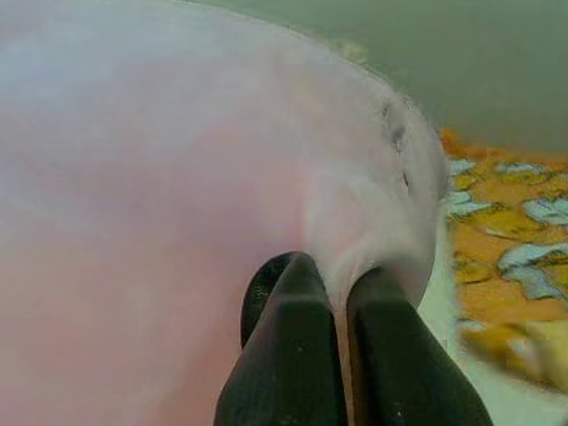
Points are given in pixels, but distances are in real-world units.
how far between point 332,273 and point 552,408
Round it. Reply in plain English. As the crow flies, point 332,273 to point 552,408 is 16in.
Estimate the camera's range to point 332,273. Round it. Reply in plain English. The camera sees point 332,273 at a depth of 3in.
Point 552,408 is how far from the camera? Round it. Reply in plain English. Point 552,408 is at a depth of 16in.
How much distance separates the camera from point 107,140? Round it. Reply in plain English. From the lens, point 107,140 is about 5in away.
Based on this photo, what's the distance between point 389,347 and point 545,383? Round it. Reply in plain English. Between point 389,347 and point 545,383, the distance is 17in.
